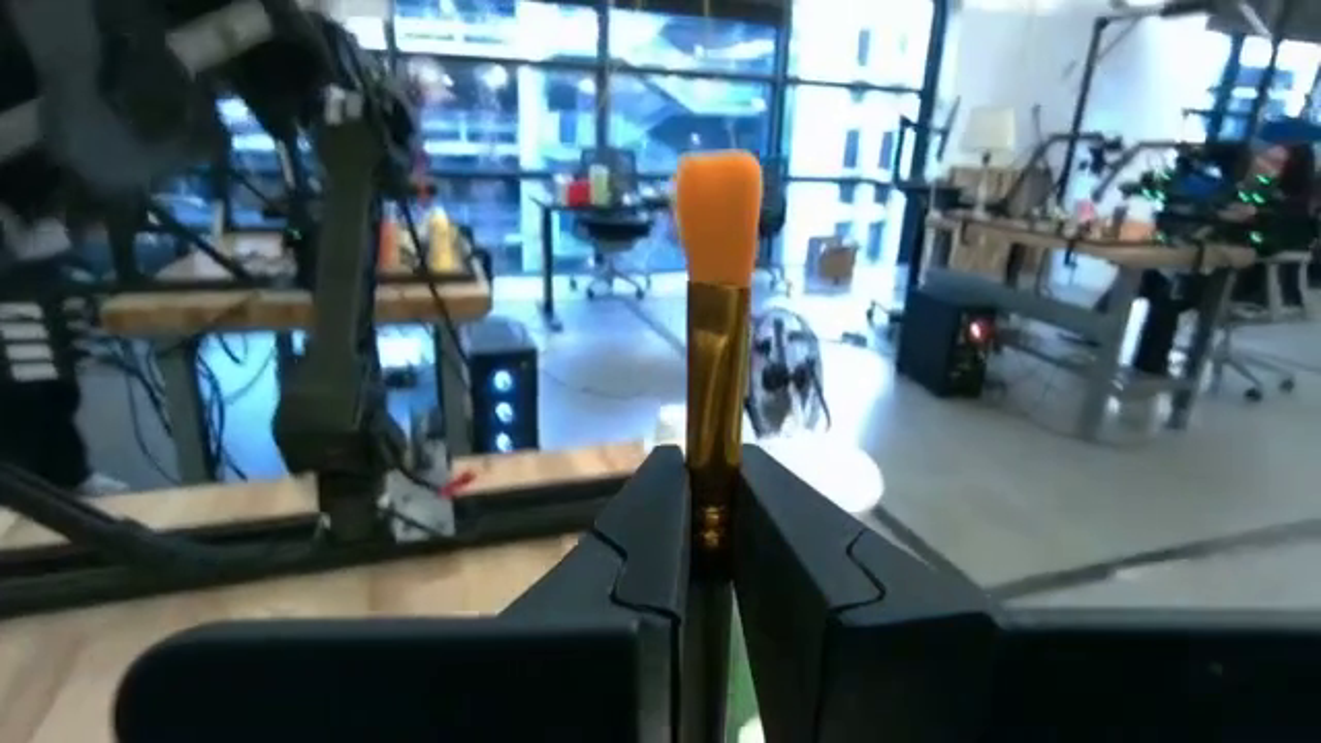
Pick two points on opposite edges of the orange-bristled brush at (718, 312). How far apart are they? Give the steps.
Real size ~ 5.2 cm
Edges: (718, 153), (718, 547)
Apparent size = 547 - 153 = 394 px
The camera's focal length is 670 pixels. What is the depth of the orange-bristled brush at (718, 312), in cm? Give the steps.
Distance from the camera = focal length * real size / apparent size = 670 * 5.2 / 394 = 8.8 cm
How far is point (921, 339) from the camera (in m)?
3.39
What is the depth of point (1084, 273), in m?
3.04
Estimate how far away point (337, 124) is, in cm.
53.8
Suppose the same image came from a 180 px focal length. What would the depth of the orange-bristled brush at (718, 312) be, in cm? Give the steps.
Distance from the camera = focal length * real size / apparent size = 180 * 5.2 / 394 = 2.4 cm
